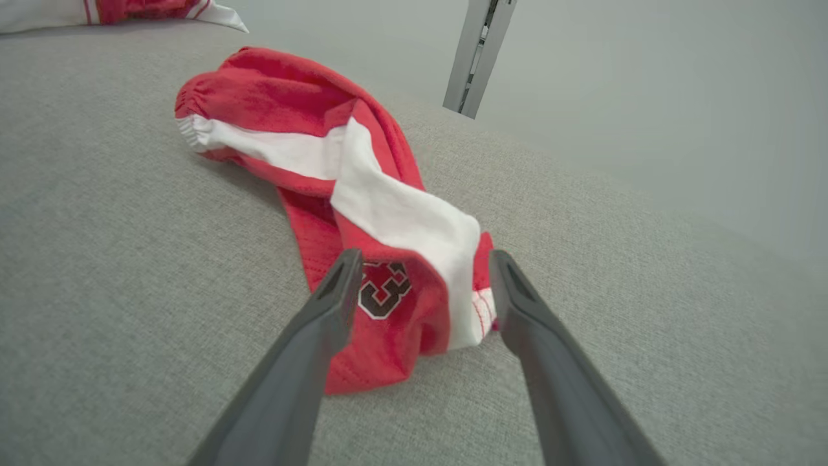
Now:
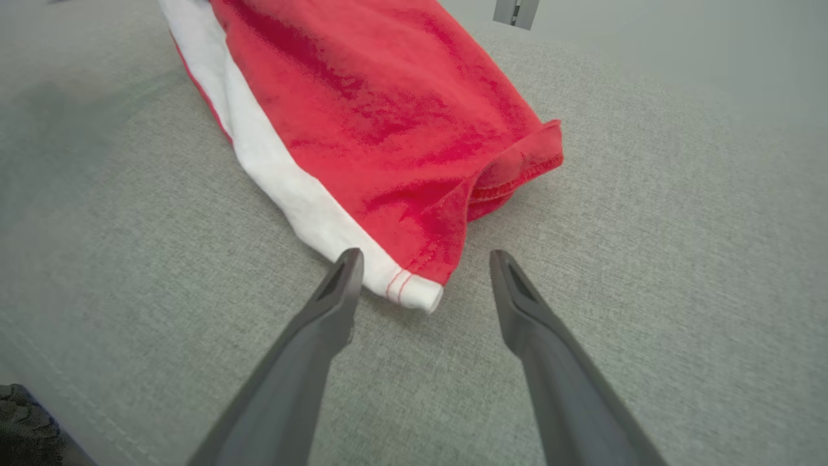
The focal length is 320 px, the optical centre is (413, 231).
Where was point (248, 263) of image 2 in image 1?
[147, 403]
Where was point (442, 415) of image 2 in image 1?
out of view
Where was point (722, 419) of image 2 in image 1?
out of view
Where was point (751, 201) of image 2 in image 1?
[657, 320]
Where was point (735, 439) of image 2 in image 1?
out of view
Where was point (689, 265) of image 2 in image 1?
hidden
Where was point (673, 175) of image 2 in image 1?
[590, 293]
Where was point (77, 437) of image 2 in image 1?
out of view
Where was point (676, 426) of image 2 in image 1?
out of view
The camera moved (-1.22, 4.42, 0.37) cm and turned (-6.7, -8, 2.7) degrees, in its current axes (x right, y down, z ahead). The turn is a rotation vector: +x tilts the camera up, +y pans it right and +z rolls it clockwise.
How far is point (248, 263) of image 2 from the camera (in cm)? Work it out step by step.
In image 1: (147, 403)
Lens distortion: too large to triangulate
Estimated depth ≈ 14.2 cm
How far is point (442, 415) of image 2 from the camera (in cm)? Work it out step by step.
In image 1: out of view, so can't triangulate
Estimated depth ≈ 11.2 cm
